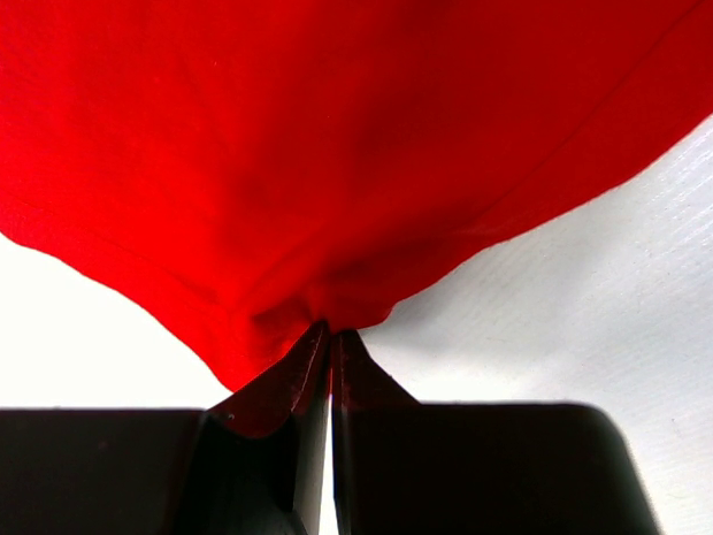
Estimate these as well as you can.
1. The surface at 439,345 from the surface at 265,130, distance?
8.3 centimetres.
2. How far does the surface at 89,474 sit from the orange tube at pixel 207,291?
No orange tube visible.
